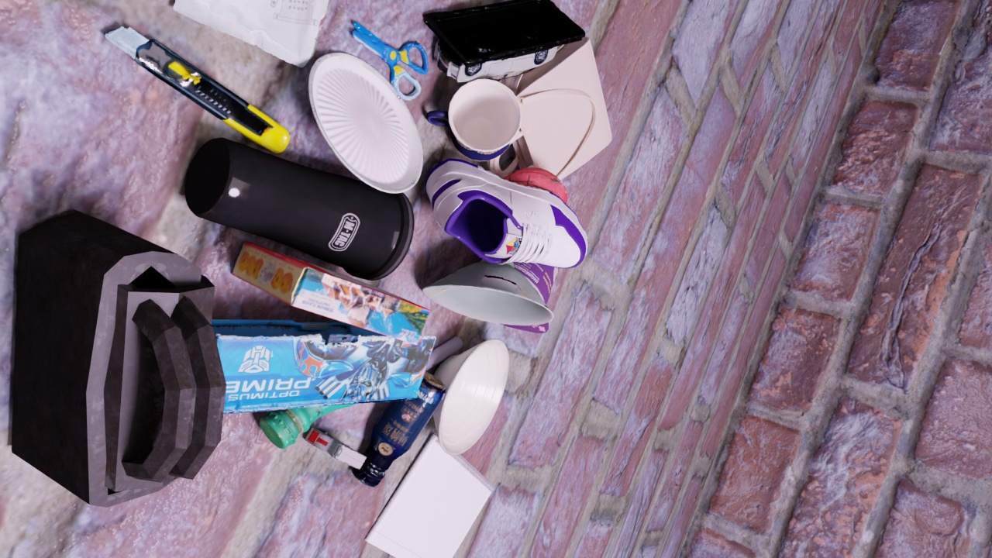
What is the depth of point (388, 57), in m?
0.773
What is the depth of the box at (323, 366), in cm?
72.1
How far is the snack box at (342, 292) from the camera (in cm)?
69.7
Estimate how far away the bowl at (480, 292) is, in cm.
93.0
